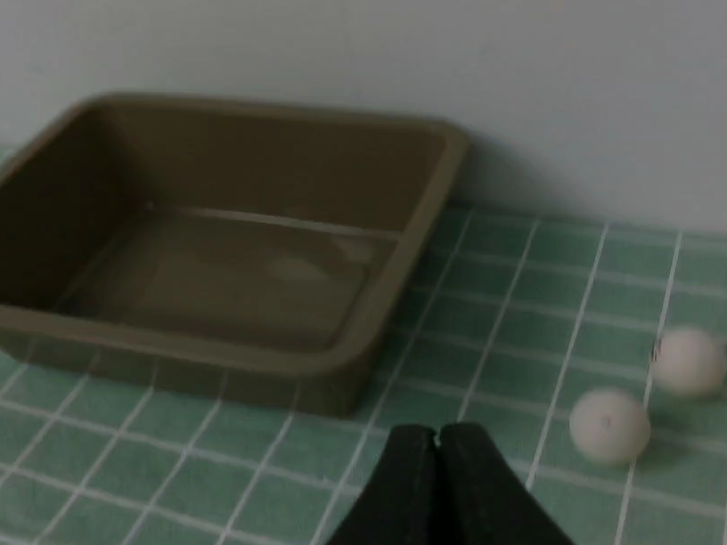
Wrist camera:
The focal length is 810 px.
[INFO] the spot at 72,455 depth: 0.454 m
[INFO] how much farther the spot at 500,280 is than the spot at 7,528: 0.067 m
[INFO] the spot at 172,427 to the spot at 104,441 dist: 0.038 m
